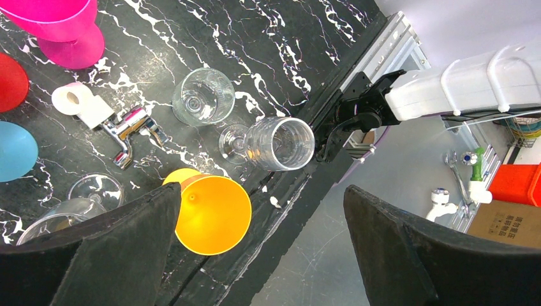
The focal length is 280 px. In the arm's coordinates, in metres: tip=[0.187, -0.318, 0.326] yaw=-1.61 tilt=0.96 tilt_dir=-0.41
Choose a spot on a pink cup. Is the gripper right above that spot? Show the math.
Pink cup: pixel (62, 25)
Where the gripper would land: (173, 165)
Gap right in the image ≈ -0.113 m
Gap up in the image ≈ 0.128 m
Image right, in the arm's axes = (cos(yaw), sin(yaw)) = (cos(-1.61), sin(-1.61)) = (-0.039, -0.999)
Image up, in the arm's axes = (-sin(yaw), cos(yaw)) = (0.999, -0.039)
Move = gap right × image right + gap up × image up = -0.113 × (-0.039, -0.999) + 0.128 × (0.999, -0.039) = (0.132, 0.108) m
New position = tip + move = (0.187, -0.318) + (0.132, 0.108) = (0.319, -0.210) m
Distance to move = √(0.132² + 0.108²) = 0.171 m
Lined up (within 0.02 m)? 0.171 ≥ 0.02, so no
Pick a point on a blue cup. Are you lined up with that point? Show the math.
Blue cup: pixel (17, 141)
Where the gripper would land: (173, 165)
Gap right in the image ≈ -0.186 m
Gap up in the image ≈ 0.034 m
Image right, in the arm's axes = (cos(yaw), sin(yaw)) = (cos(-1.61), sin(-1.61)) = (-0.039, -0.999)
Image up, in the arm's axes = (-sin(yaw), cos(yaw)) = (0.999, -0.039)
Move = gap right × image right + gap up × image up = -0.186 × (-0.039, -0.999) + 0.034 × (0.999, -0.039) = (0.041, 0.184) m
New position = tip + move = (0.187, -0.318) + (0.041, 0.184) = (0.228, -0.134) m
Distance to move = √(0.041² + 0.184²) = 0.189 m
Lined up (within 0.02 m)? 0.189 ≥ 0.02, so no
